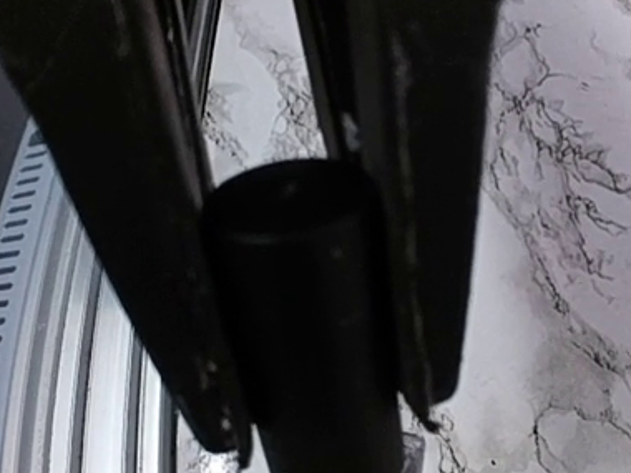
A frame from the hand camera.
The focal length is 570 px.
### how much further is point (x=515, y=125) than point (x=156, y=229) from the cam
26.6 cm

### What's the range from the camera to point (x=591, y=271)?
25.2 cm

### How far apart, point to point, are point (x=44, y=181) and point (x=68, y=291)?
8.8 cm

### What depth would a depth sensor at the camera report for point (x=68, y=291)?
28.8 cm

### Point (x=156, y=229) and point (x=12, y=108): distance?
41.8 cm

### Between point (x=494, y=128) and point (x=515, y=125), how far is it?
1.3 cm

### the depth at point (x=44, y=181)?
33.5 cm

